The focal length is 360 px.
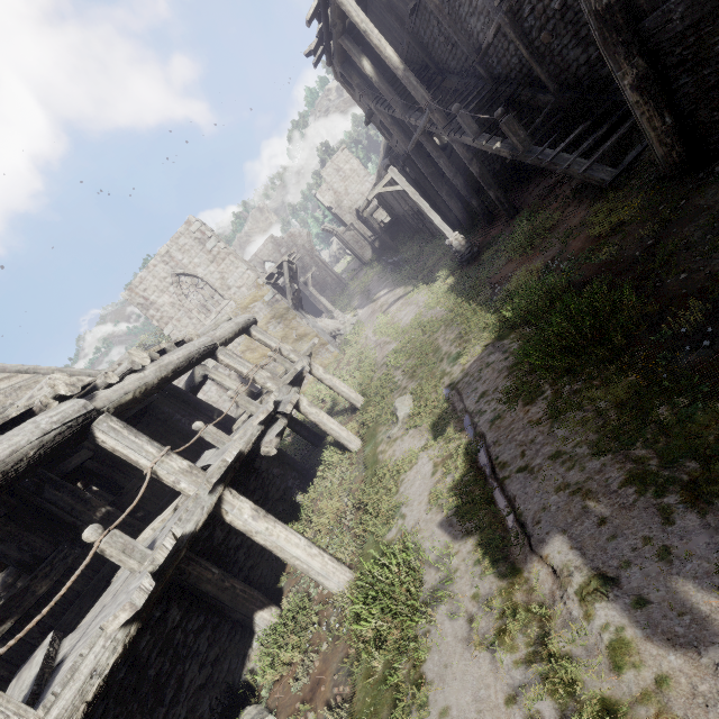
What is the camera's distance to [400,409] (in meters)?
8.34

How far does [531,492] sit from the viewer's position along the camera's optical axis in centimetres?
416

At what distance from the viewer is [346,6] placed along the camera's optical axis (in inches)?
489

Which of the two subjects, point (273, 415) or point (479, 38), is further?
point (479, 38)

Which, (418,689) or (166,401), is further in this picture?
(166,401)

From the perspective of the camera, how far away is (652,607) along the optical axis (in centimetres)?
259

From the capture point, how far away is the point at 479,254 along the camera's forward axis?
14.4 meters

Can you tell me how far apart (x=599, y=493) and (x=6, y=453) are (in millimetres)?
6475

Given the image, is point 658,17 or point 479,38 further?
point 479,38

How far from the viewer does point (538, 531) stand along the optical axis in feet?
12.3

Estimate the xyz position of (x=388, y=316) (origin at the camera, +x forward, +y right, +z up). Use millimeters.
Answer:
(18531, 1477, 2230)

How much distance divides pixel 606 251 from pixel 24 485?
11152mm

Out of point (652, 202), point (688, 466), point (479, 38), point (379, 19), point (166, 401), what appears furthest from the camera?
point (379, 19)

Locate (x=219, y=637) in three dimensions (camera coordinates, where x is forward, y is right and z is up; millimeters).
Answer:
(6125, -2383, -4737)

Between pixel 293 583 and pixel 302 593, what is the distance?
2.05 feet

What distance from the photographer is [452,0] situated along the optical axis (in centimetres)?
1159

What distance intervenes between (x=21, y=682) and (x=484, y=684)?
184 inches

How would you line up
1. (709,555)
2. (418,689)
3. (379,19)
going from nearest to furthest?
(709,555)
(418,689)
(379,19)

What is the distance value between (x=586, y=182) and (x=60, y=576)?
44.6ft

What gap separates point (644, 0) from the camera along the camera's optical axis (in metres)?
5.36

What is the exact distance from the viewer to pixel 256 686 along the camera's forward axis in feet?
19.3

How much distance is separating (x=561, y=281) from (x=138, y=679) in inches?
373

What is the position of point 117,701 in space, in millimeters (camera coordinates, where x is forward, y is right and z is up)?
(4777, -3217, -4546)
